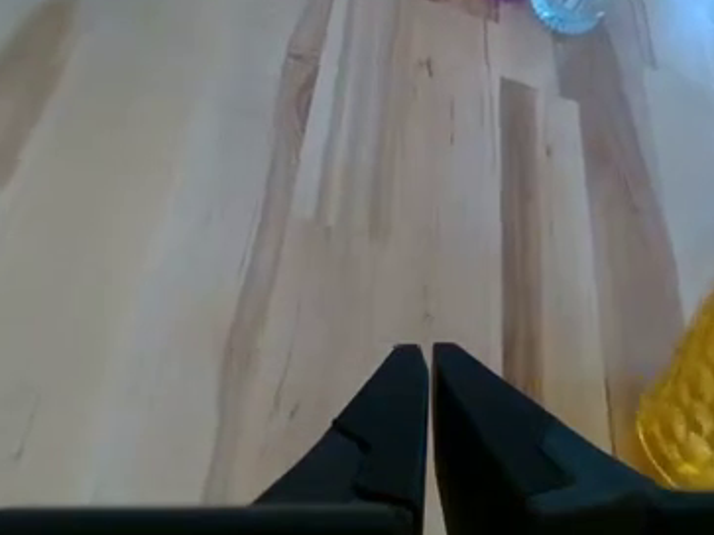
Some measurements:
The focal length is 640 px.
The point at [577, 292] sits 26.4 cm from the camera.
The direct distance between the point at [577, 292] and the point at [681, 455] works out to 7.6 cm.
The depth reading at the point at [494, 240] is 26.4 cm.
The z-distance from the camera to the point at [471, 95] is 30.3 cm.
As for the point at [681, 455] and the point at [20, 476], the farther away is the point at [681, 455].
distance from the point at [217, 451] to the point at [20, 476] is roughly 5.3 cm
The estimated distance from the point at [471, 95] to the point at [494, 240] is 8.1 cm.
